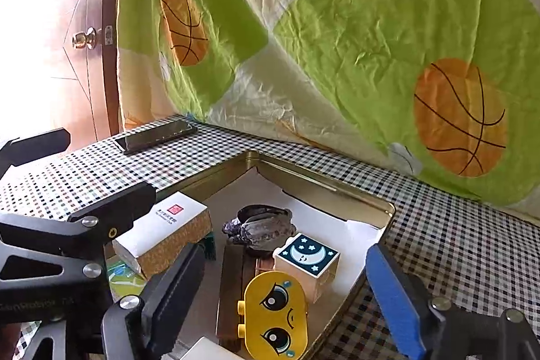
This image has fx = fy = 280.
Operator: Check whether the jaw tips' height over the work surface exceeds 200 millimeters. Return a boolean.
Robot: false
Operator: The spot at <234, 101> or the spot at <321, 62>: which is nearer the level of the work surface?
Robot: The spot at <234, 101> is lower.
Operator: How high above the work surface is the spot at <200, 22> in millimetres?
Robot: Its height is 212 millimeters.
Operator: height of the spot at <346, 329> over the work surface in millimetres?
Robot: It's 0 millimeters up.
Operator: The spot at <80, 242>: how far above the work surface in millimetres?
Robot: Its height is 127 millimeters.
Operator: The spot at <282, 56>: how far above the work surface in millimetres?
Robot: Its height is 156 millimeters.
